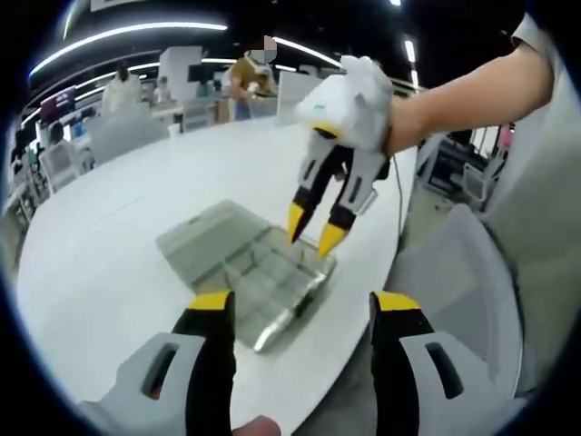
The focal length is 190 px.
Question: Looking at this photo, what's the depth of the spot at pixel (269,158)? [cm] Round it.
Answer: 66

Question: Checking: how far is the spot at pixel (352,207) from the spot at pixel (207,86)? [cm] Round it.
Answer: 403

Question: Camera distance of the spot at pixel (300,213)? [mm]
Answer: 218

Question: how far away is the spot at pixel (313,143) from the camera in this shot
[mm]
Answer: 208

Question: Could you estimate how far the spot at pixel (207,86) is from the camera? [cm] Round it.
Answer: 285

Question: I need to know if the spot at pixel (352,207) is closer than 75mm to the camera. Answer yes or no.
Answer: no

